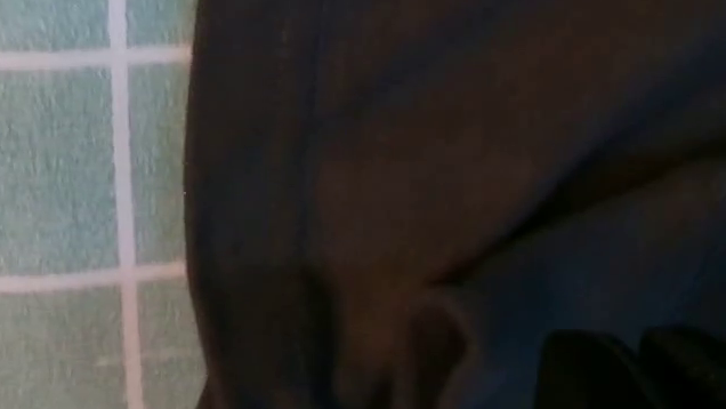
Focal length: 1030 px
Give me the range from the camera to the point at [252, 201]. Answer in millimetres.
About 178 millimetres
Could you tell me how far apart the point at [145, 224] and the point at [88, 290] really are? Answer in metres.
About 0.016 metres
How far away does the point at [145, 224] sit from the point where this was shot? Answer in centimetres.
About 17.8 centimetres
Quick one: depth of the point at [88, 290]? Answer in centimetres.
About 17.9 centimetres
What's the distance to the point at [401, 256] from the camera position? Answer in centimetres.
About 18.7 centimetres
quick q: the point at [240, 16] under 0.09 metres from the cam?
Nope
